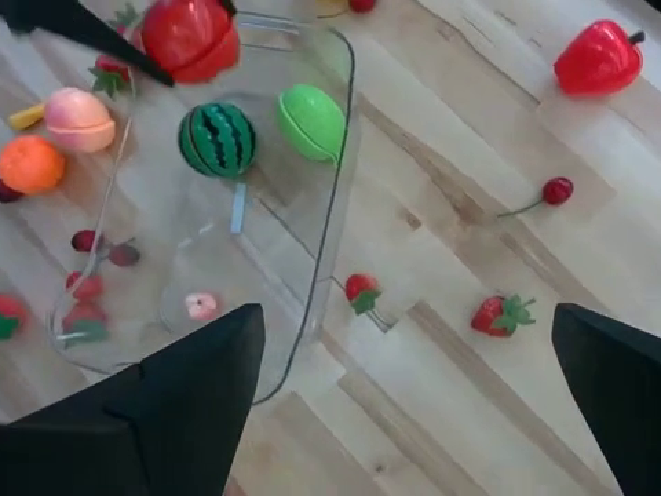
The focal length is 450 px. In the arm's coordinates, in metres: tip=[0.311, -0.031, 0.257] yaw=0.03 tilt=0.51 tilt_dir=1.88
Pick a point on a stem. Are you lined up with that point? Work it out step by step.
Stem: at (508, 214)
Going straight down, the gripper lands at: (441, 309)
Error right in the image ≈ 0.056 m
Error up in the image ≈ 0.079 m
Image right, in the arm's axes = (cos(yaw), sin(yaw)) = (cos(0.03), sin(0.03)) = (1.000, 0.030)
Image up, in the arm's axes = (-sin(yaw), cos(yaw)) = (-0.030, 1.000)
Move = error right * image right + error up * image up = 0.056 * (1.000, 0.030) + 0.079 * (-0.030, 1.000) = (0.054, 0.081) m
Goal = tip + move = (0.311, -0.031) + (0.054, 0.081) = (0.365, 0.050) m
Distance to move = sqrt(0.054^2 + 0.081^2) = 0.097 m
Lined up (within 0.02 m)? 0.097 >= 0.02, so no
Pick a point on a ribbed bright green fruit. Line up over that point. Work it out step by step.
Ribbed bright green fruit: at (218, 132)
Going straight down, the gripper lands at: (441, 309)
Error right in the image ≈ -0.170 m
Error up in the image ≈ 0.136 m
Image right, in the arm's axes = (cos(yaw), sin(yaw)) = (cos(0.03), sin(0.03)) = (1.000, 0.030)
Image up, in the arm's axes = (-sin(yaw), cos(yaw)) = (-0.030, 1.000)
Move = error right * image right + error up * image up = -0.170 * (1.000, 0.030) + 0.136 * (-0.030, 1.000) = (-0.174, 0.131) m
Goal = tip + move = (0.311, -0.031) + (-0.174, 0.131) = (0.137, 0.100) m
Distance to move = sqrt((-0.174)^2 + 0.131^2) = 0.218 m
Lined up already (within 0.02 m)? 0.218 >= 0.02, so no
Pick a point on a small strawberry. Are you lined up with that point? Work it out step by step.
Small strawberry: at (88, 290)
Going straight down, the gripper lands at: (441, 309)
Error right in the image ≈ -0.317 m
Error up in the image ≈ 0.016 m
Image right, in the arm's axes = (cos(yaw), sin(yaw)) = (cos(0.03), sin(0.03)) = (1.000, 0.030)
Image up, in the arm's axes = (-sin(yaw), cos(yaw)) = (-0.030, 1.000)
Move = error right * image right + error up * image up = -0.317 * (1.000, 0.030) + 0.016 * (-0.030, 1.000) = (-0.317, 0.006) m
Goal = tip + move = (0.311, -0.031) + (-0.317, 0.006) = (-0.006, -0.025) m
Distance to move = sqrt((-0.317)^2 + 0.006^2) = 0.317 m
Lined up (within 0.02 m)? 0.317 >= 0.02, so no
